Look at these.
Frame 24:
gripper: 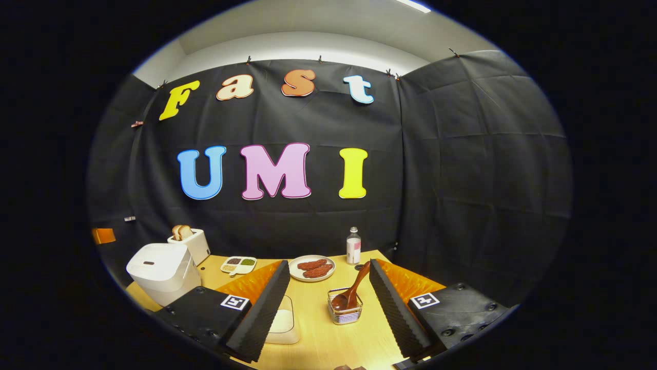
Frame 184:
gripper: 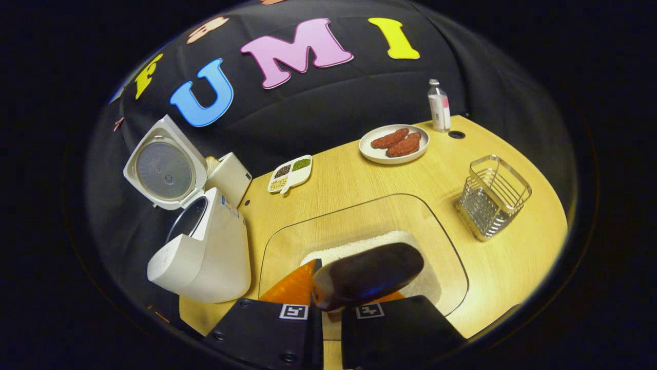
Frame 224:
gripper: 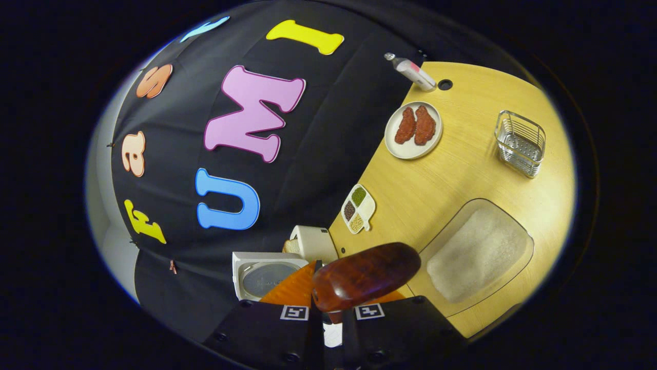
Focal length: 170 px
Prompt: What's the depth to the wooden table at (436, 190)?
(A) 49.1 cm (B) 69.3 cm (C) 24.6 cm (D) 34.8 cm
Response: D

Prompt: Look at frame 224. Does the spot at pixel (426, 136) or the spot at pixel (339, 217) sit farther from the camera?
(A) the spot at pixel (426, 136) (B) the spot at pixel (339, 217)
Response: B

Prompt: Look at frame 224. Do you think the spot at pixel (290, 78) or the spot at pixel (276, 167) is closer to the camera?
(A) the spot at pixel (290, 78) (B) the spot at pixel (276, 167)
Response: A

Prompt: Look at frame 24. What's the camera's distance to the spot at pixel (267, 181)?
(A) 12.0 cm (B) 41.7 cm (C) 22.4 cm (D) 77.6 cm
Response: D

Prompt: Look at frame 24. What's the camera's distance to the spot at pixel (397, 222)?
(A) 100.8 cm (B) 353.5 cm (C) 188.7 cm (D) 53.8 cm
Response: A

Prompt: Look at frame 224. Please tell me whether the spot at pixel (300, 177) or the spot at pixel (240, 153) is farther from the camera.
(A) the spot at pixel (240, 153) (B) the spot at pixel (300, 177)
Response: B

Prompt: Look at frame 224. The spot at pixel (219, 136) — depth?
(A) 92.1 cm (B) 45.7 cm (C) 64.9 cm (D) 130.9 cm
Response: B

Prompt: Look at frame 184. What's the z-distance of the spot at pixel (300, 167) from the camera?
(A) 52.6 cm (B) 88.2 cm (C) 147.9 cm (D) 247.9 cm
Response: A

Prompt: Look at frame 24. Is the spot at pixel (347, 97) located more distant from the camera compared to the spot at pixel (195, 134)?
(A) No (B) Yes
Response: B

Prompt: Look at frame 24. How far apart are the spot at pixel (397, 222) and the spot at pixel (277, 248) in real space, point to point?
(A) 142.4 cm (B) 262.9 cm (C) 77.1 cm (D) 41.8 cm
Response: C

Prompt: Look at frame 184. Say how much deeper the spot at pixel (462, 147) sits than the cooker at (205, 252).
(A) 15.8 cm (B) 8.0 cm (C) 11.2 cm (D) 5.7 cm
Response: A

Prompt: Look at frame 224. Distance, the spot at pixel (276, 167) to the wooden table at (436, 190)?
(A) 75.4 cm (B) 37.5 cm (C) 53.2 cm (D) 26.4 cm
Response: C

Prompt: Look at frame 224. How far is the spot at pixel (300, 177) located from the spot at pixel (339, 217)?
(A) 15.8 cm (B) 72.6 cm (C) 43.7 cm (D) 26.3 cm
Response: D

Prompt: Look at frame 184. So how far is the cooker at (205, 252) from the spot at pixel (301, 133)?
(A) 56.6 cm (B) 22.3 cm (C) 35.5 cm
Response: A

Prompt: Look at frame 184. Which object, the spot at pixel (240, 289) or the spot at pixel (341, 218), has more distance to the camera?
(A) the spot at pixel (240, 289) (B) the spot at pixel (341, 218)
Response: B

